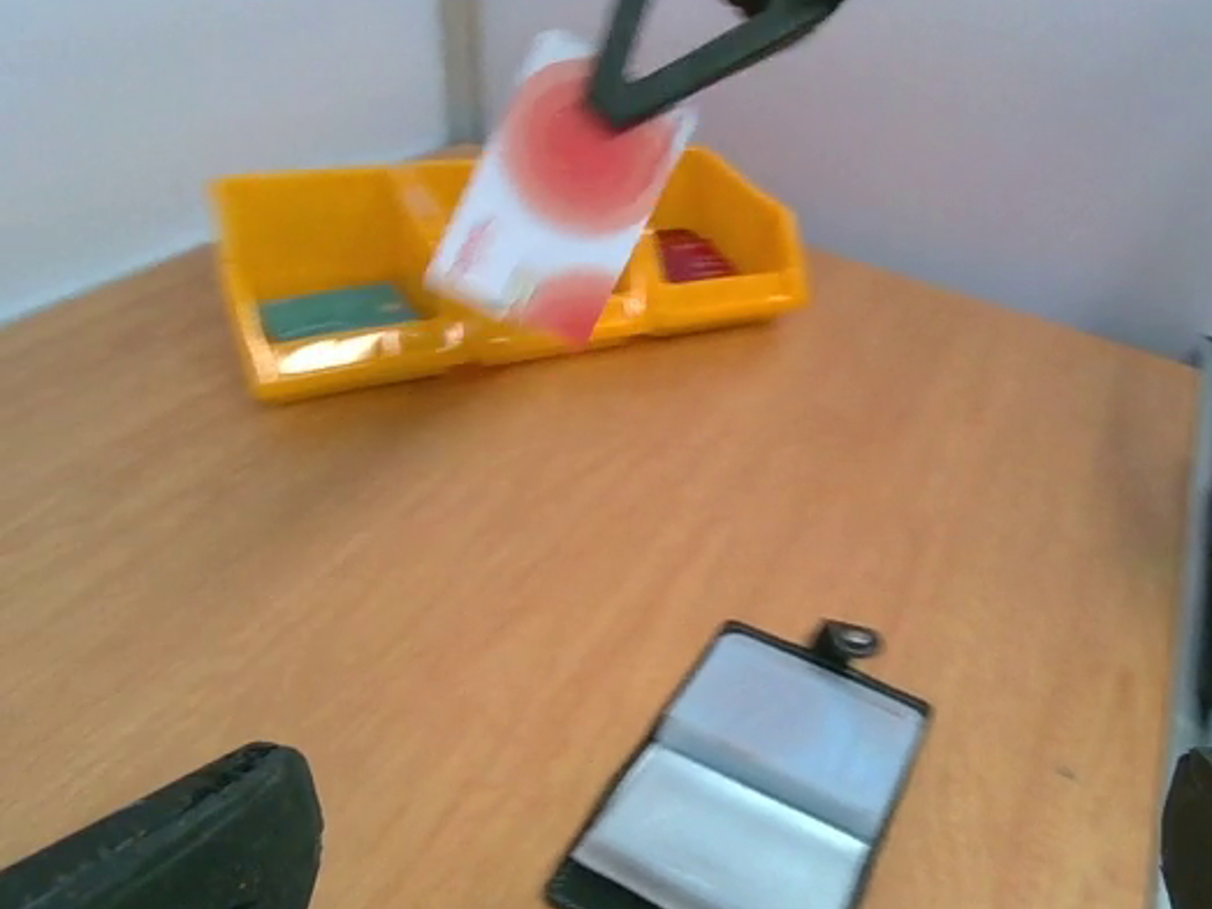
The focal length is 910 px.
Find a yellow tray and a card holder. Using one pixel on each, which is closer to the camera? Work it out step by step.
Yellow tray: pixel (353, 230), depth: about 61.6 cm
Card holder: pixel (724, 854), depth: about 33.2 cm
Depths: 33.2 < 61.6
Answer: card holder
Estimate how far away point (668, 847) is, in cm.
33.0
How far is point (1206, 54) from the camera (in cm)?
62.7
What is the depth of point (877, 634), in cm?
41.1
